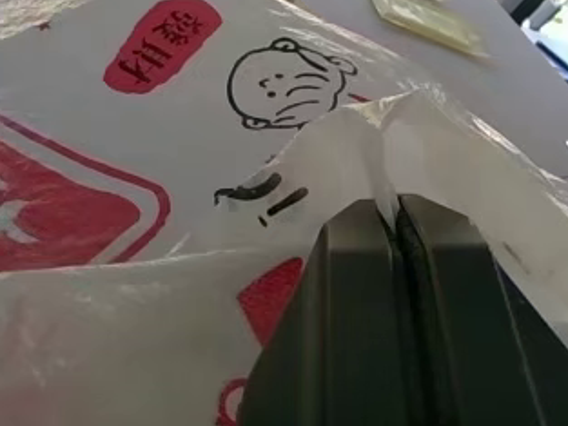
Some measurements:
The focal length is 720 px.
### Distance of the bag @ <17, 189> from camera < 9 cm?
no

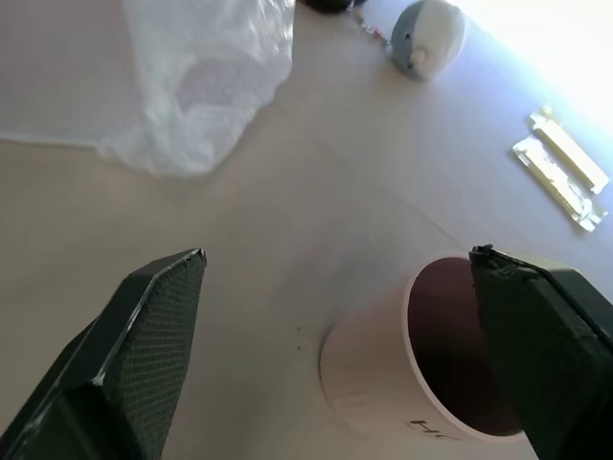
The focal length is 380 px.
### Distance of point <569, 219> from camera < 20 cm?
no

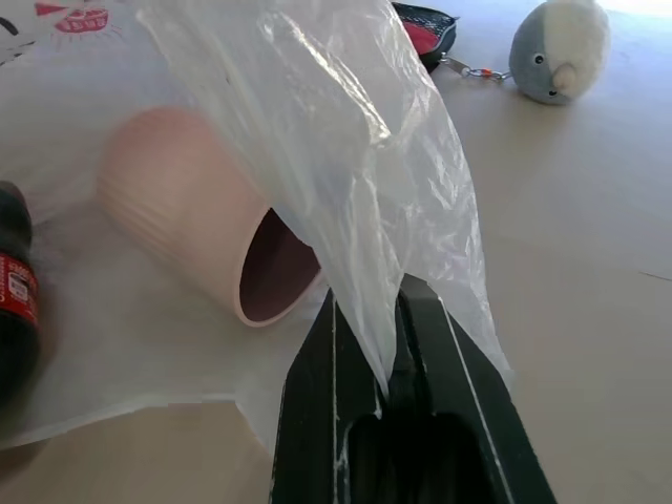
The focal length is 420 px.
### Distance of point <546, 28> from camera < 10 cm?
no

